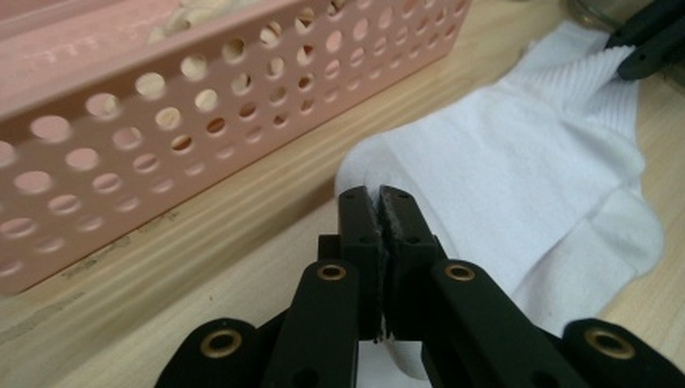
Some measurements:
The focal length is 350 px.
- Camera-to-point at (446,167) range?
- 181 mm.
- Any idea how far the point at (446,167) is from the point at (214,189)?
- 118 mm.
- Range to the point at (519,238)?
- 163 mm.
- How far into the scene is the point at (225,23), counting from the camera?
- 111 mm.
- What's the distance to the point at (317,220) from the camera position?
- 168 mm.
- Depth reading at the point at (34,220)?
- 120 mm.
